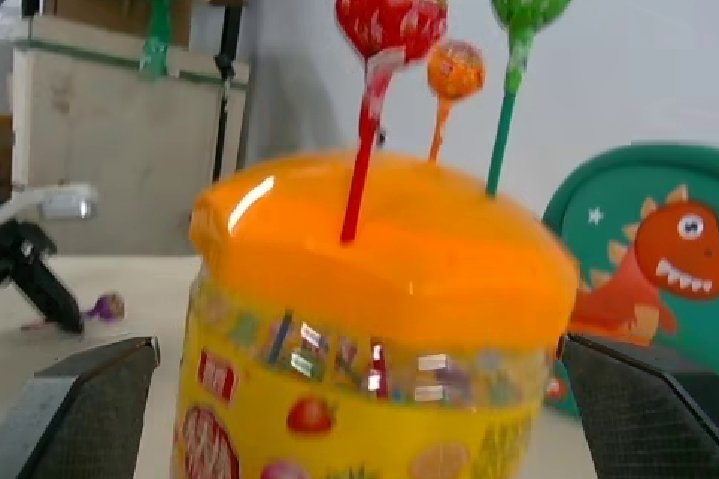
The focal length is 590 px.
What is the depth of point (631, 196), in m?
0.518
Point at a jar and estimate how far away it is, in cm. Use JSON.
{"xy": [375, 400], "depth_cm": 16.5}
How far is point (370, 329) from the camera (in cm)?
16.1
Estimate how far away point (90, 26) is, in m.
1.036
